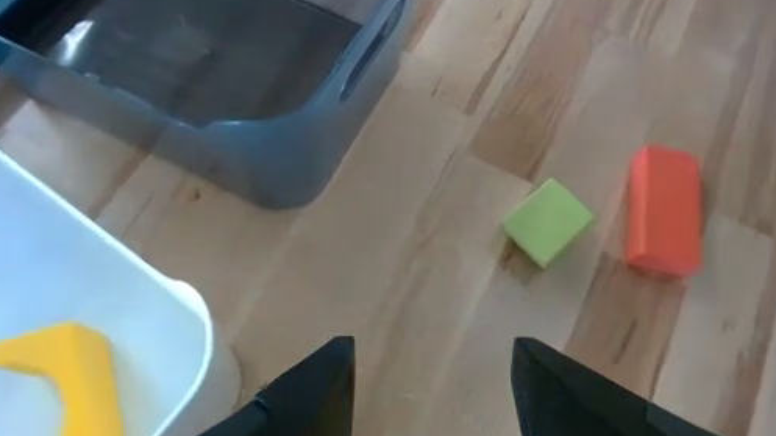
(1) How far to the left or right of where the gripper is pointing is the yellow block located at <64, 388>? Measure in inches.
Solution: Best guess: 5.4 inches to the left.
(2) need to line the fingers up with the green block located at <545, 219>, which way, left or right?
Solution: Right for the green block located at <545, 219>.
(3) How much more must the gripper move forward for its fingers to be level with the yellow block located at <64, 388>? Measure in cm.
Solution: Roughly 6.9 centimeters ahead of the tips.
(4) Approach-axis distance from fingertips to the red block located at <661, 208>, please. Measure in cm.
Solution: 14.3 centimeters or so.
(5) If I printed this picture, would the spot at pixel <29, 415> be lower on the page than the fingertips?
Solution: Yes.
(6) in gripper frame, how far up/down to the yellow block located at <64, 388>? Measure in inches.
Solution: You'd move 2.0 inches down.
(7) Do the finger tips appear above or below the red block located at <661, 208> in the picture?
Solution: In the picture, the finger tips are below the red block located at <661, 208>.
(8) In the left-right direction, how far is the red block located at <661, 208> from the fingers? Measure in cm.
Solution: Roughly 11.8 centimeters to the right.
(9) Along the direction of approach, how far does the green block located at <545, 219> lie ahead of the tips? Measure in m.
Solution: 0.134 meters more.
